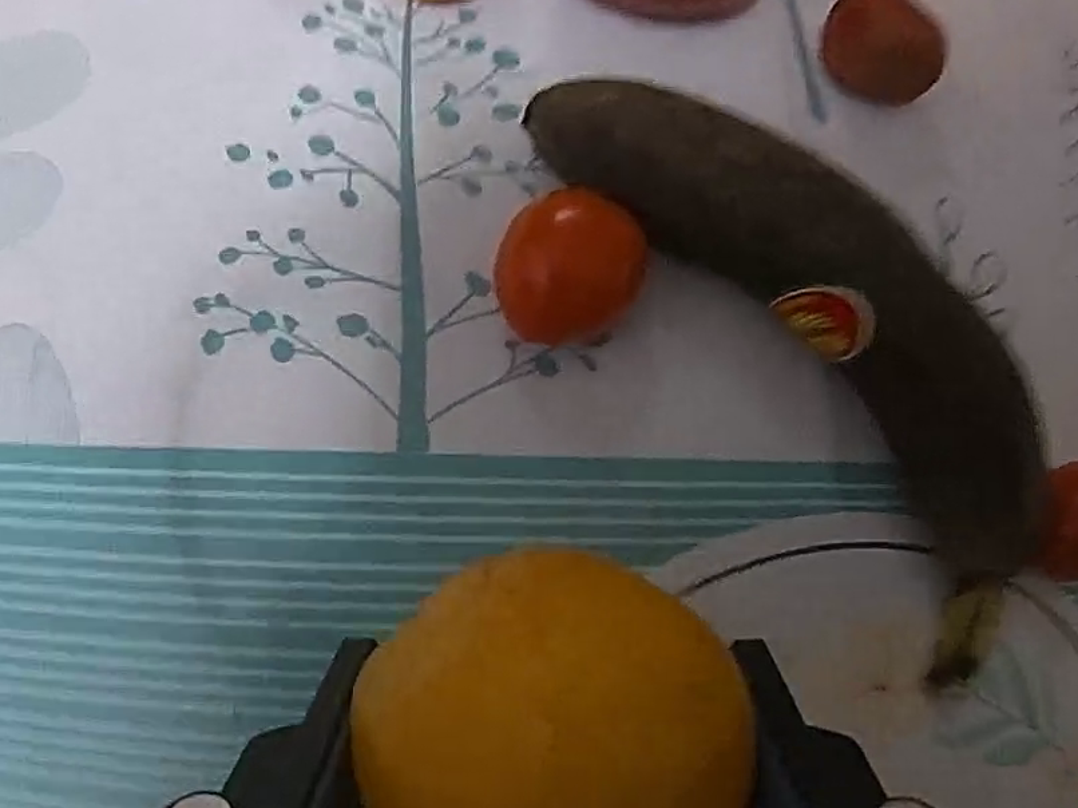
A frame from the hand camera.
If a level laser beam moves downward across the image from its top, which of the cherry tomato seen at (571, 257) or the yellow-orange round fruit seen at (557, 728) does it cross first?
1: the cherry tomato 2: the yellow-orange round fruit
1

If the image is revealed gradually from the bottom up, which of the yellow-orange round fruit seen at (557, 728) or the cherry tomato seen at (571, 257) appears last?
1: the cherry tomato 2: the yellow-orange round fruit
1

